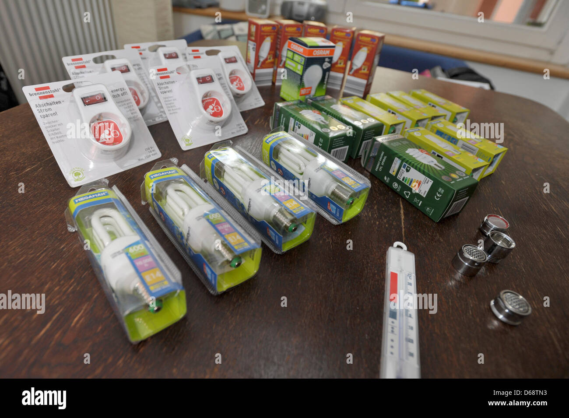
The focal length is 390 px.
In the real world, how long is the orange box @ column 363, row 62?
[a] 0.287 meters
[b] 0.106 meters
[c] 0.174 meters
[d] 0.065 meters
b
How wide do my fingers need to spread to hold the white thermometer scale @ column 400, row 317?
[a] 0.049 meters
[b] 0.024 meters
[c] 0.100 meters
b
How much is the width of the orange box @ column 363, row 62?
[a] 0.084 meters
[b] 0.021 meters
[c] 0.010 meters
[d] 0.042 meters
d
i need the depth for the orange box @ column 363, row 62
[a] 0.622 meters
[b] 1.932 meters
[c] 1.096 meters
a
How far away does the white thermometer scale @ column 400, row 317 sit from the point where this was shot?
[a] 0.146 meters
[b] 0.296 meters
b
